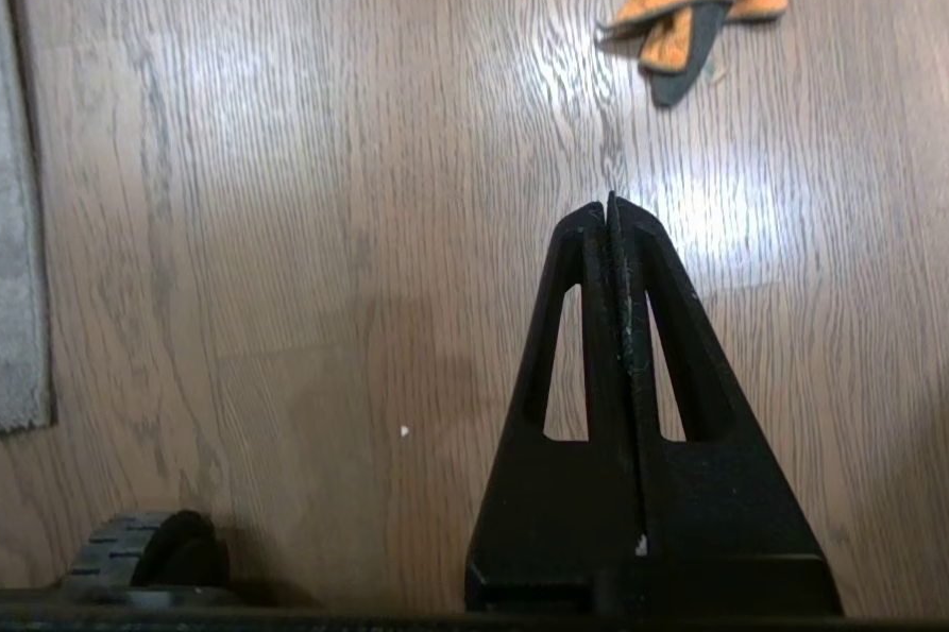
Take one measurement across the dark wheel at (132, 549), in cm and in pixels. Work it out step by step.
True span ~ 10.9 cm
Opposite edges: (79, 550), (223, 548)
Span in pixels = sqrt((223 - 79)**2 + (550 - 548)**2) = 144 px
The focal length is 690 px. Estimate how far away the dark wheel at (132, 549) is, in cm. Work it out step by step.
Depth = focal length * true span / span in pixels = 690 * 10.9 / 144 = 52.2 cm
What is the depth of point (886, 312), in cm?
57.9
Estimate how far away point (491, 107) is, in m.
0.595
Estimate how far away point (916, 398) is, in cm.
57.5
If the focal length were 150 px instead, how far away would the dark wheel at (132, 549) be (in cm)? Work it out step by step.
Depth = focal length * true span / span in pixels = 150 * 10.9 / 144 = 11.4 cm
